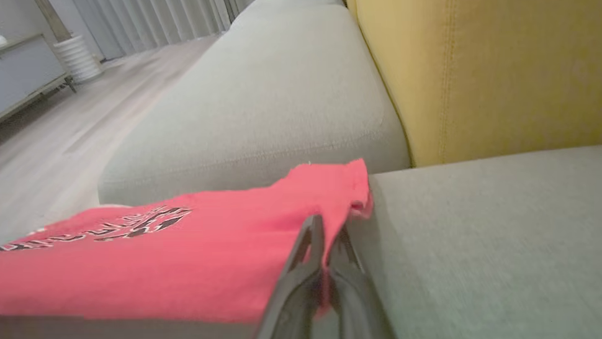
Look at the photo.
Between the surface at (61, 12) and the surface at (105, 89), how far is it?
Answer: 122.8 centimetres
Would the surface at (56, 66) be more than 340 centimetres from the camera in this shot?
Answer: no
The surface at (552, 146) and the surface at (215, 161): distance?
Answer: 49.5 centimetres
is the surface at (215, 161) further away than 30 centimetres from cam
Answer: yes
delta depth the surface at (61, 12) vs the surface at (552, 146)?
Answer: 273.3 centimetres
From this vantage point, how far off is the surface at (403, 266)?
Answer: 21.6 centimetres
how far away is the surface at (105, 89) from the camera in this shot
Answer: 260.1 centimetres
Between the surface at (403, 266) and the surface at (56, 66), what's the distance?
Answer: 328.8 centimetres
